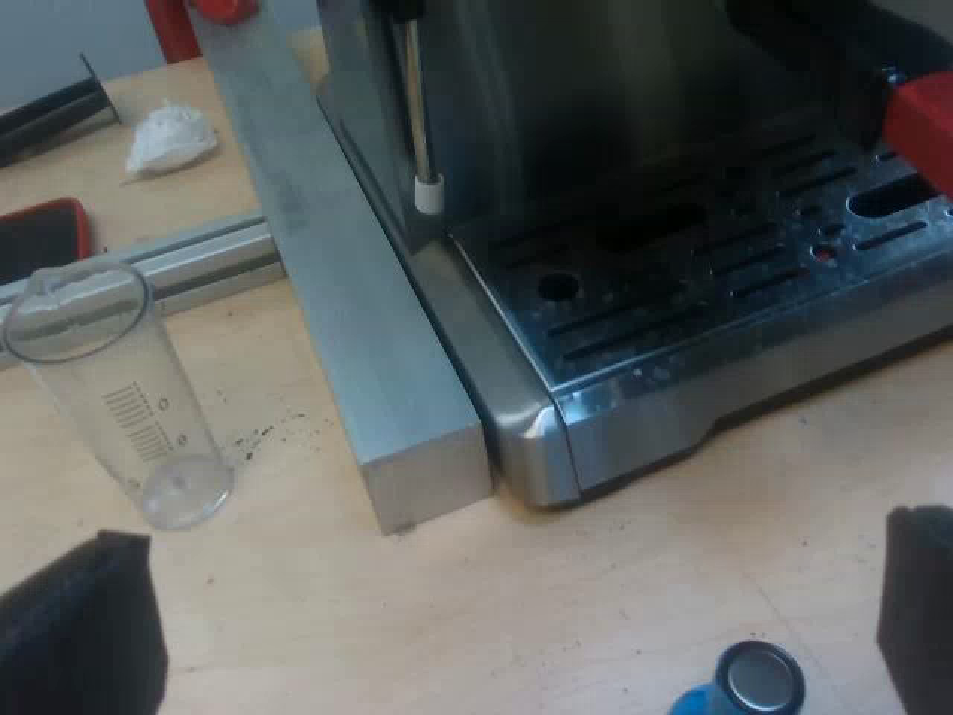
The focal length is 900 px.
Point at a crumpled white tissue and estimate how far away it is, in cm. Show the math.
Location: (169, 137)
Edge pixels: (130, 151), (213, 123)
Size in the image = sqrt((213 - 130)^2 + (151 - 123)^2) = 88 px
True size: about 5.4 cm
Distance from the camera = focal length * true size / size in the image = 900 * 5.4 / 88 = 55.2 cm
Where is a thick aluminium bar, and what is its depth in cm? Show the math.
Location: (350, 313)
Edge pixels: (289, 275), (386, 238)
Size in the image = sqrt((386 - 289)^2 + (275 - 238)^2) = 104 px
True size: about 4.9 cm
Distance from the camera = focal length * true size / size in the image = 900 * 4.9 / 104 = 42.4 cm
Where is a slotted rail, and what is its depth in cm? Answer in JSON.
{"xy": [194, 256], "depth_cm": 47.5}
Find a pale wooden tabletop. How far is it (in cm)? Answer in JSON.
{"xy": [626, 596], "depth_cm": 35.5}
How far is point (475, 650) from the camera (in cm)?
34.6
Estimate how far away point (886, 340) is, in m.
0.39
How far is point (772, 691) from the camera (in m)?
0.26
